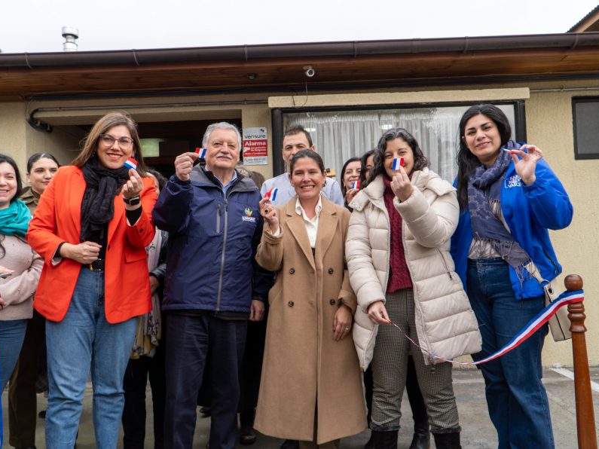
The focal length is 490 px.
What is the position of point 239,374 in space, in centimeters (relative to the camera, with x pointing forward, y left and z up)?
(322, 40, -98)

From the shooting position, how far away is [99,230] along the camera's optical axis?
9.15ft

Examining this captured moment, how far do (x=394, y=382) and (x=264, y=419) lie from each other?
34.1 inches

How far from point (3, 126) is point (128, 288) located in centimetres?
400

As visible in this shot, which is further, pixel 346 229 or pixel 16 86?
pixel 16 86

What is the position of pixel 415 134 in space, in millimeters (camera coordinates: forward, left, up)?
(5650, -1329, 1032)

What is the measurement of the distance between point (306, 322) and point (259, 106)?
3.30 metres

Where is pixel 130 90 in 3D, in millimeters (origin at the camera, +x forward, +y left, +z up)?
(5645, 1943, 1540)

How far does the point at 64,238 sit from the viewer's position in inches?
108

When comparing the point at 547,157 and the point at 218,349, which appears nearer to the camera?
the point at 218,349

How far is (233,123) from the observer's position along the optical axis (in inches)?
269

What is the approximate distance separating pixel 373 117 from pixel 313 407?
11.8 feet

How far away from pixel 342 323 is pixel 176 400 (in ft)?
3.60

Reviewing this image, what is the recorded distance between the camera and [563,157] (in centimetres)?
569

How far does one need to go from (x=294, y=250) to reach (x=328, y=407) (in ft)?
3.32

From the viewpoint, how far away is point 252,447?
12.0 ft

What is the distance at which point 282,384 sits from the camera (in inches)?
123

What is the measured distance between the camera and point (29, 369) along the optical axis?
142 inches

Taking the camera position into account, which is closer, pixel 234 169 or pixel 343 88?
pixel 234 169

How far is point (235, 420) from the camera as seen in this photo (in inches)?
121

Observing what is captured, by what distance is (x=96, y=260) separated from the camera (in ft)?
9.02
